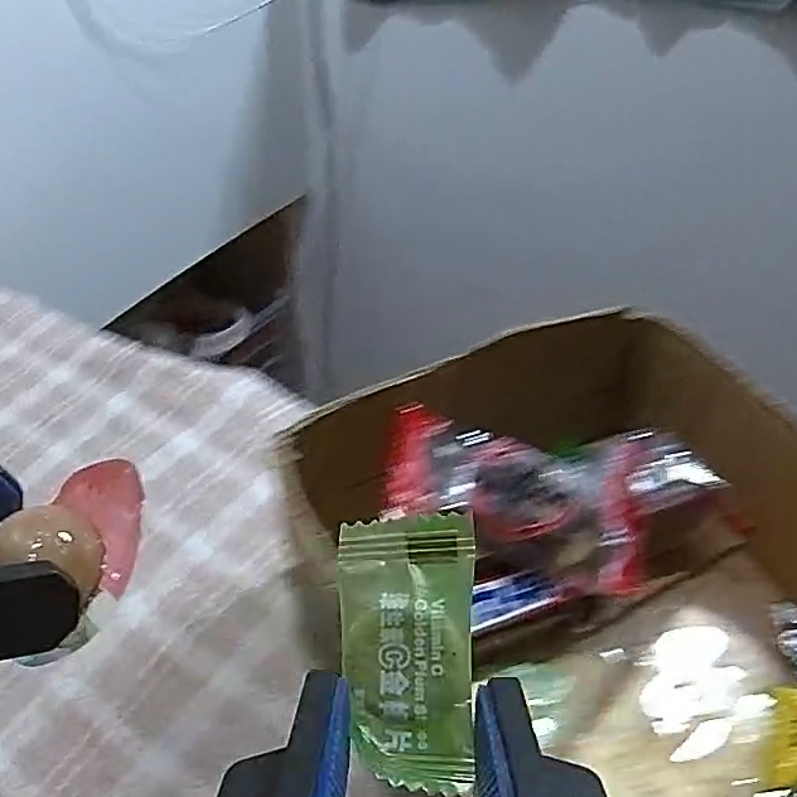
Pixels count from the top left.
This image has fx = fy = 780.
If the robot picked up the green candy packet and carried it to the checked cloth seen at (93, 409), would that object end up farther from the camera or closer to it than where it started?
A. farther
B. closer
A

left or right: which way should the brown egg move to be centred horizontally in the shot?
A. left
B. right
B

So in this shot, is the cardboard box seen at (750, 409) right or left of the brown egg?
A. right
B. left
A

